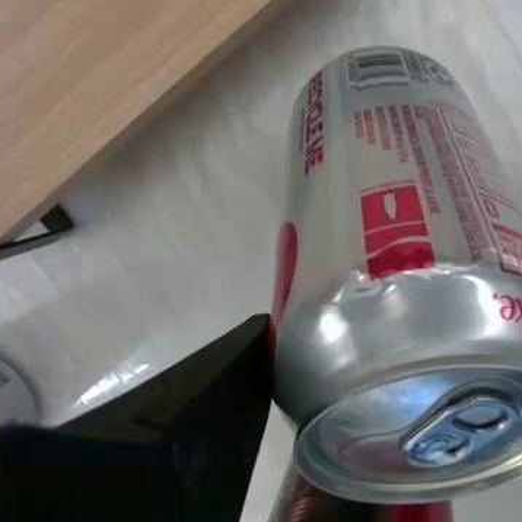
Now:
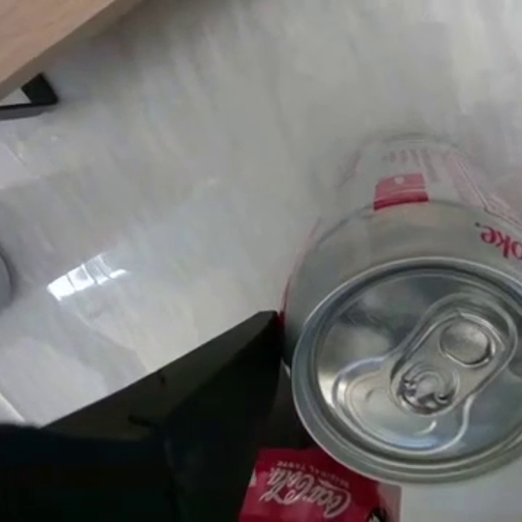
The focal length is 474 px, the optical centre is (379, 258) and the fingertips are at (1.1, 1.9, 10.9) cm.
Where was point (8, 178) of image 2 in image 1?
[30, 303]
